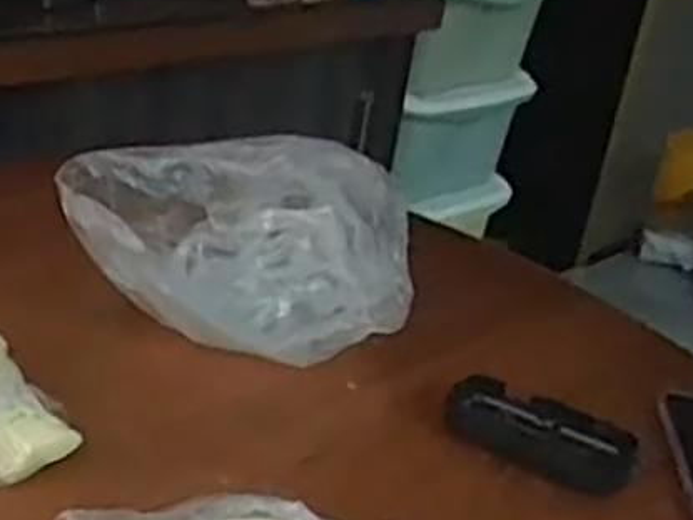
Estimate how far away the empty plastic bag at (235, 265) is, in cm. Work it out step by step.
Endpoints: (66, 223), (409, 223)
True size ~ 22.4 cm
Apparent size = 409 - 66 = 343 px
Focal length ~ 1090 px
Depth = focal length * true size / apparent size = 1090 * 22.4 / 343 = 71.2 cm
